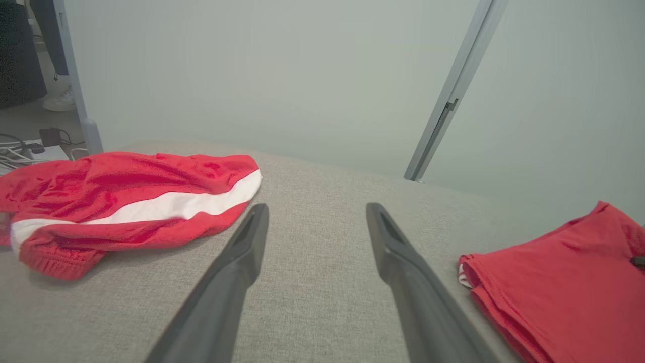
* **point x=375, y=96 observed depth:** 0.687 m.
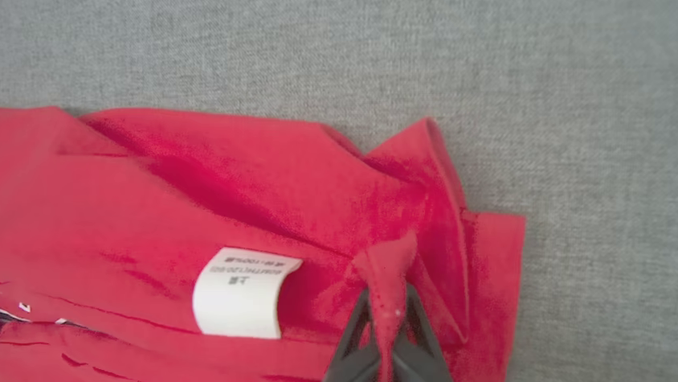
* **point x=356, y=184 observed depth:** 0.113 m.
